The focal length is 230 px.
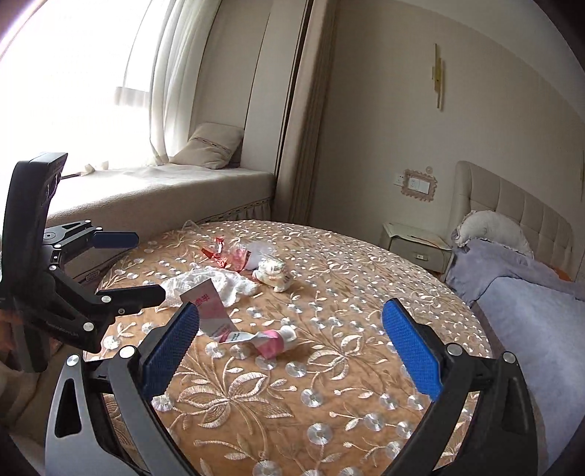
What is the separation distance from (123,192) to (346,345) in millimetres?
539

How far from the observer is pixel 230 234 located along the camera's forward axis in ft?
1.946

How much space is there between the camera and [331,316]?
1.111ft

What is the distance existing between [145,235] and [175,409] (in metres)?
0.433

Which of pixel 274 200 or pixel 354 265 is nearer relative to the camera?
pixel 354 265

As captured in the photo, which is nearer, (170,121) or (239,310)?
(239,310)

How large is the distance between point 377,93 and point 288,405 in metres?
1.811

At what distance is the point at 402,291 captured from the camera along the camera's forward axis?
1.463 ft

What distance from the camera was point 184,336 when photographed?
89 millimetres

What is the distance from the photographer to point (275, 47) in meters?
1.067

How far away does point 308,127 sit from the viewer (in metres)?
1.177

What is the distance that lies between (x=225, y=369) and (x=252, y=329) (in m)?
0.077

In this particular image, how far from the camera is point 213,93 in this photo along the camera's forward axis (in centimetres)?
130.1

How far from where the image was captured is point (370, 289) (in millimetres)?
433

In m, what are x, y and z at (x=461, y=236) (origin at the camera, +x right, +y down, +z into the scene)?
(1.076, -0.014, 1.161)

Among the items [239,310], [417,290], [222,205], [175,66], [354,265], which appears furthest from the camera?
[175,66]

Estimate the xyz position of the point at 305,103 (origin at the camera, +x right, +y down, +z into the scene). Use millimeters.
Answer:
(69, -718, 1067)
